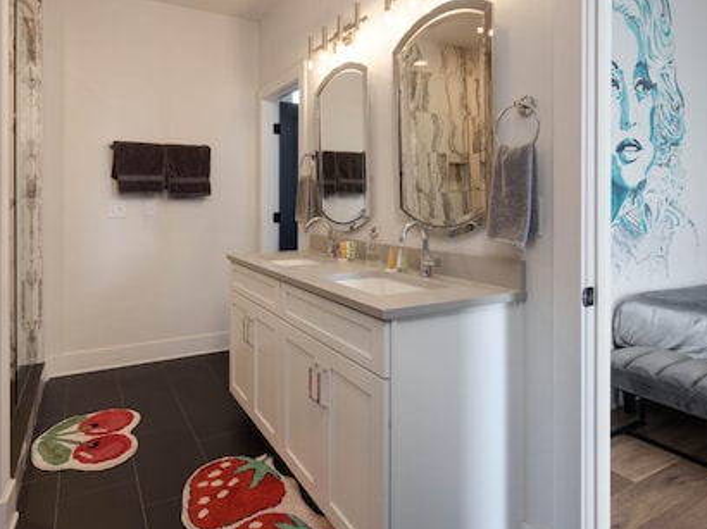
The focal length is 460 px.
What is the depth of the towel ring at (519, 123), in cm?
148.5
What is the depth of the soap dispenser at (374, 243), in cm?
231.4
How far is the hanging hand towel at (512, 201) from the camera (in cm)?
146.5
